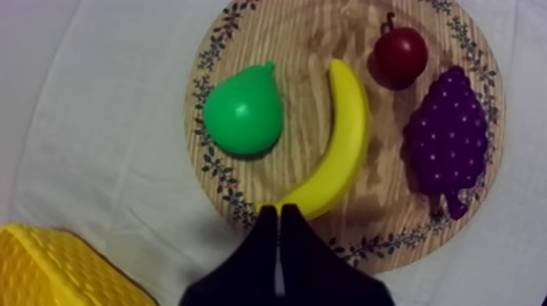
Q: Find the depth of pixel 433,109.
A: 24.2 cm.
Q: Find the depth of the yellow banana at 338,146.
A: 26.0 cm.
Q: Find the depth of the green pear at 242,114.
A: 24.6 cm.
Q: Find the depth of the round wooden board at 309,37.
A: 30.3 cm.
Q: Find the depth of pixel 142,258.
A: 32.8 cm.
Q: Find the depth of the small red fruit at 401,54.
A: 24.3 cm.
